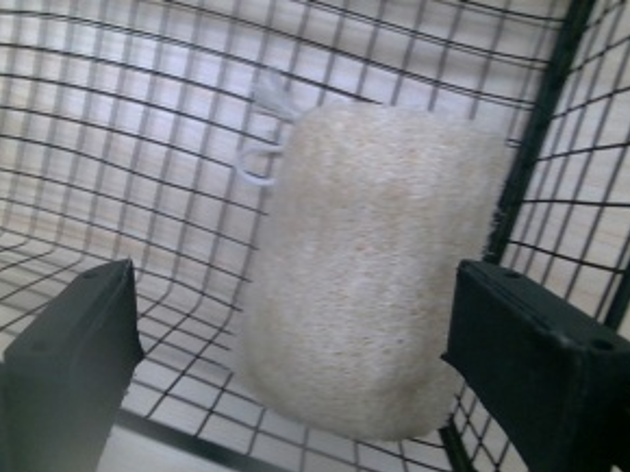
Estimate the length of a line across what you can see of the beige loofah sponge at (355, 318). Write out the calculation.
True size ≈ 7.8 cm
Edges: (330, 431), (403, 109)
Size in the image = √((403 − 330)² + (431 − 109)²) = 330 px
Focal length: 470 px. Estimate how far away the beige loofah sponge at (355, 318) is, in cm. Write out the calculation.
Depth = focal length × true size ÷ size in the image = 470 × 7.8 ÷ 330 = 11.1 cm
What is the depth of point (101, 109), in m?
0.188
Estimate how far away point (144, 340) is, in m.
0.198
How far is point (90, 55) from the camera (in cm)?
18.7
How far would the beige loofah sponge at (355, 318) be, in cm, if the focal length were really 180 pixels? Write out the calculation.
Depth = focal length × true size ÷ size in the image = 180 × 7.8 ÷ 330 = 4.3 cm
